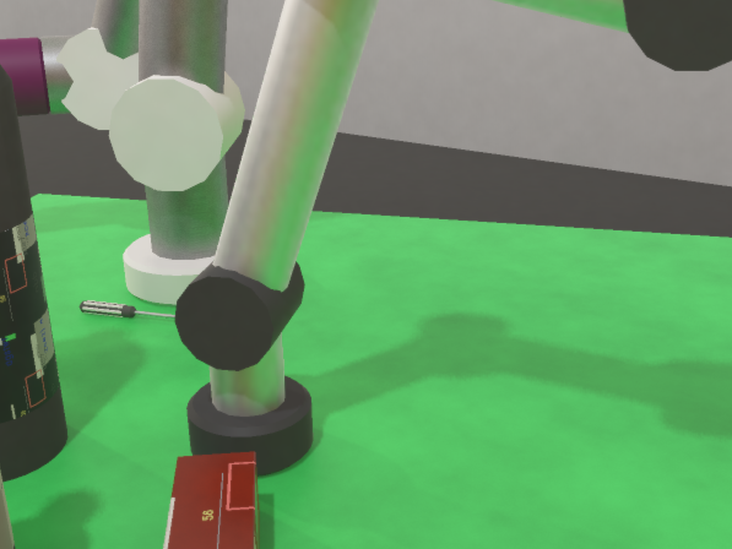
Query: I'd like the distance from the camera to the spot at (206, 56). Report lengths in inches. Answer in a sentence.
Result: The spot at (206, 56) is at a depth of 29.1in.
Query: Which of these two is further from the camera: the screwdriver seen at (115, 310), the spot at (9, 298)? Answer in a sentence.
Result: Of the screwdriver seen at (115, 310) and the spot at (9, 298), the more remote from the camera is the screwdriver seen at (115, 310).
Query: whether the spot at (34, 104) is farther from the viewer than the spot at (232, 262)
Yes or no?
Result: Yes
